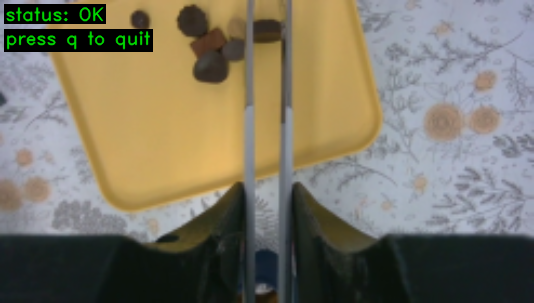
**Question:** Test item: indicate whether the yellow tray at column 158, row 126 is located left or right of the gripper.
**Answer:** left

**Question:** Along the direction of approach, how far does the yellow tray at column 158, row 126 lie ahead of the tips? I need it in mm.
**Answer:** 129

